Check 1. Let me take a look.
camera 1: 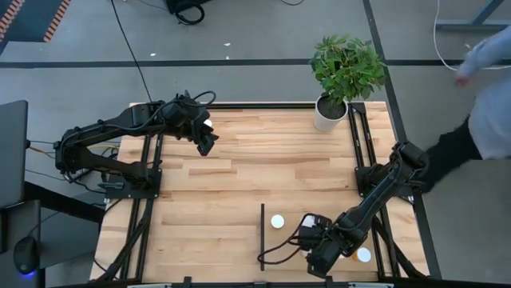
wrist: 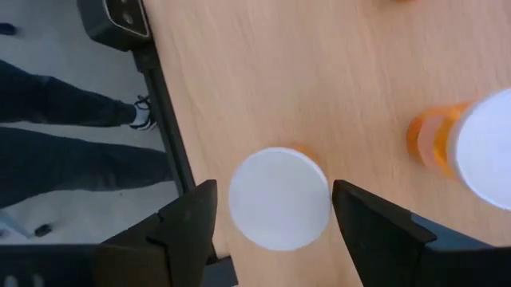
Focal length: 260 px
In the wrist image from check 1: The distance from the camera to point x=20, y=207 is 1.340m.
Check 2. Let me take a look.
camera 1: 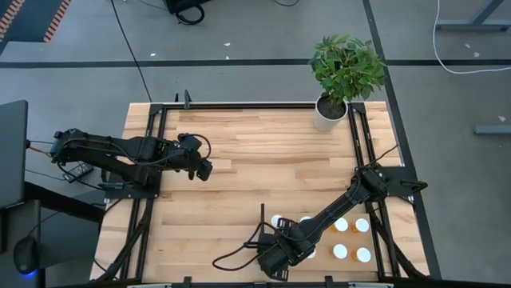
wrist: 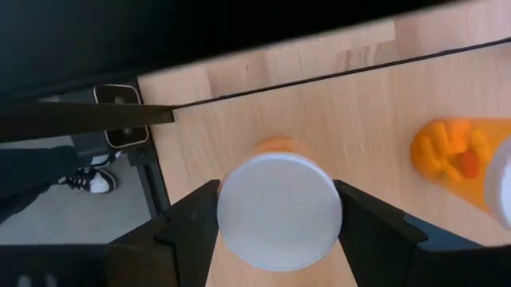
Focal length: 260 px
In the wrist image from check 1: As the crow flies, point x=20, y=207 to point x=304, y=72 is 1.754m.
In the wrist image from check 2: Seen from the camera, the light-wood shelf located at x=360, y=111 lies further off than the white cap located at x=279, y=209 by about 0.054m.
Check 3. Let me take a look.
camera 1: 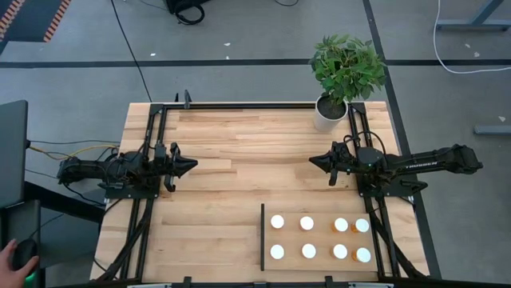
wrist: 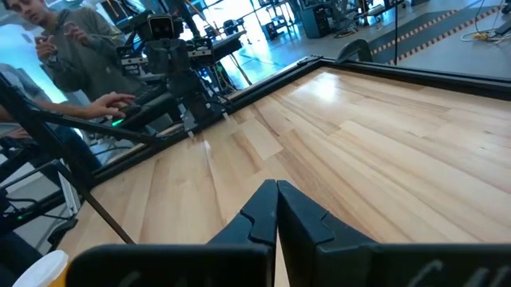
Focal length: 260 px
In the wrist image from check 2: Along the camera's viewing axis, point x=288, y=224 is 0.091m out.
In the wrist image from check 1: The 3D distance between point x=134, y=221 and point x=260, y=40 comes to 1.224m.
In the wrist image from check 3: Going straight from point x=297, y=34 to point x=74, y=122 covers 5.588m.
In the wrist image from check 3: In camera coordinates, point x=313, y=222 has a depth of 0.068m.
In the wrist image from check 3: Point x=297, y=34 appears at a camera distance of 5.514m.
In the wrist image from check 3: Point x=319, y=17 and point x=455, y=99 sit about 5.153m from each other.
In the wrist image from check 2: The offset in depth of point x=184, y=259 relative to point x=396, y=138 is -0.079m.
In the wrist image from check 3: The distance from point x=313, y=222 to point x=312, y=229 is 0.004m.
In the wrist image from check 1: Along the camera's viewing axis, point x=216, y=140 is 0.185m out.
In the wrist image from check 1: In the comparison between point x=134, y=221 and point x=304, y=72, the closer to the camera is point x=304, y=72.
